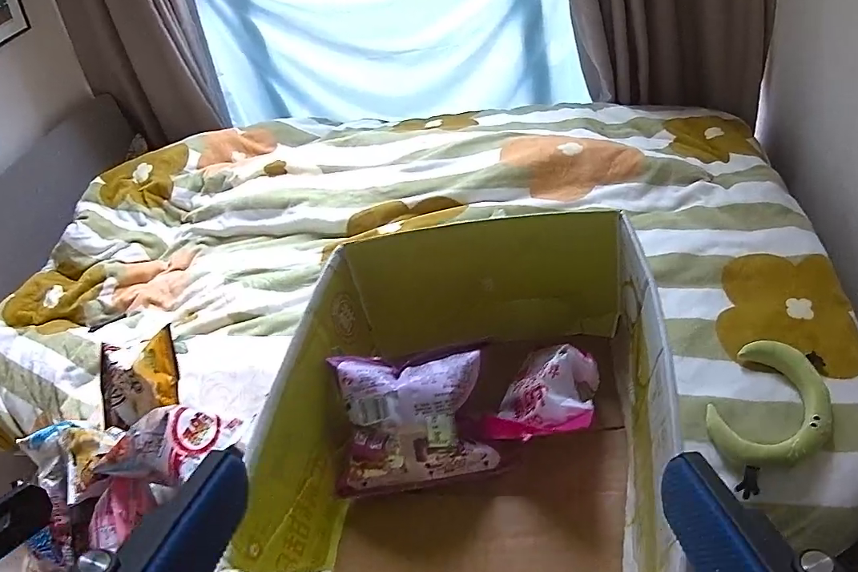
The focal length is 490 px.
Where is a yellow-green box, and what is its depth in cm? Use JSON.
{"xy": [307, 492], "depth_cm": 31.8}
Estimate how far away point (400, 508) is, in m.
0.345
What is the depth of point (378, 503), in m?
0.353
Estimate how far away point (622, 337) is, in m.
0.382
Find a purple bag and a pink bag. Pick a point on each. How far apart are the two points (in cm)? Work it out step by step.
Purple bag: at (411, 420), depth ≈ 31.8 cm
Pink bag: at (543, 392), depth ≈ 32.7 cm
Difference across the image ≈ 9.1 cm
Depth difference = 32.7 - 31.8 = 0.9 cm
Distance = √(difference across the image² + depth difference²) = √(9.1² + 0.9²) = 9.1 cm
